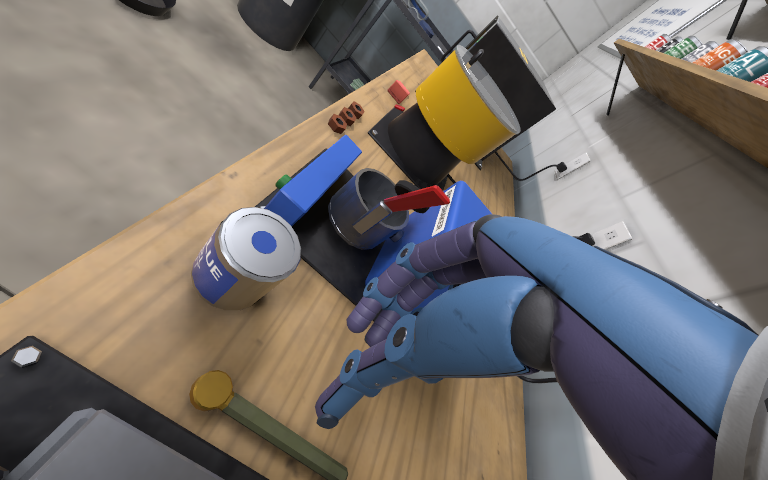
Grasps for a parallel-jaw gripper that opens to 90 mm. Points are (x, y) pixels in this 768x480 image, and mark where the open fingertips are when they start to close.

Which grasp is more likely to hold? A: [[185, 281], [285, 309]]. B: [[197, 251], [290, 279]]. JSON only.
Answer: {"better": "B", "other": "slips"}

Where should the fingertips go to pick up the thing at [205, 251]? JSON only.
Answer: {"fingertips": [[211, 225], [285, 285]]}

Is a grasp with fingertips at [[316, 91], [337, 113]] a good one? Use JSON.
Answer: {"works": false, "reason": "misses"}

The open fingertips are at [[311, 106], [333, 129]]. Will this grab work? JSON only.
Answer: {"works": false, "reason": "finger_hits_object"}

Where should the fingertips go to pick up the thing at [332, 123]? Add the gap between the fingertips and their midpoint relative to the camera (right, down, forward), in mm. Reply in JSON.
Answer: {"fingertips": [[324, 115], [346, 136]], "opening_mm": 55, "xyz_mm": [-94, -224, 605]}

